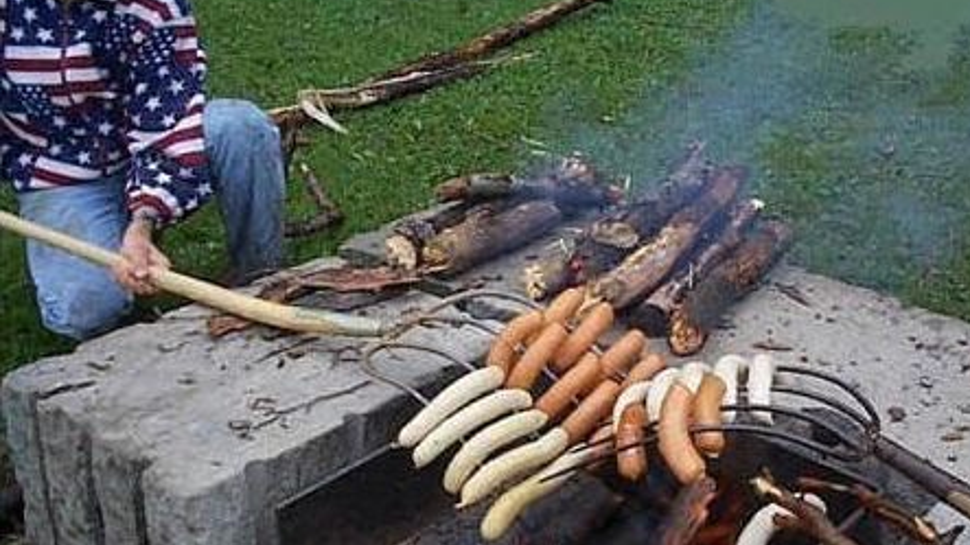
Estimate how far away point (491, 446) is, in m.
2.88
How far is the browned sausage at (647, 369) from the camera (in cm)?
322.5
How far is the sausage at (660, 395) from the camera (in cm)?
300.8
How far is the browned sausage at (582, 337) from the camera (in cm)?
327.7
